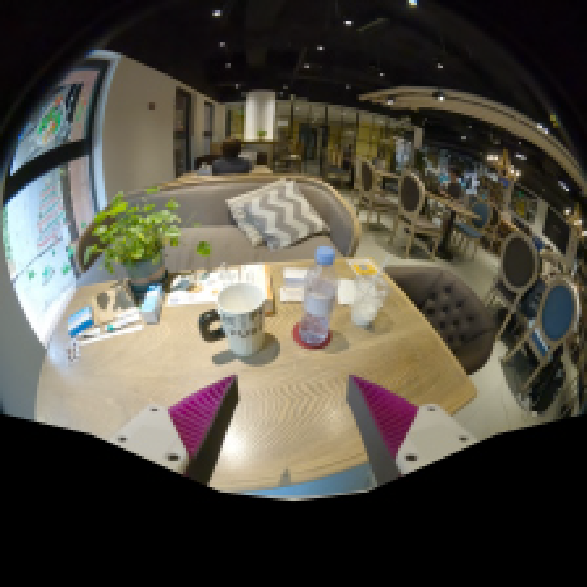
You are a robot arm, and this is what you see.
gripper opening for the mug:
11.5 cm
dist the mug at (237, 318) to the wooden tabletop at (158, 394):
22.8 cm
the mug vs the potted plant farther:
the potted plant
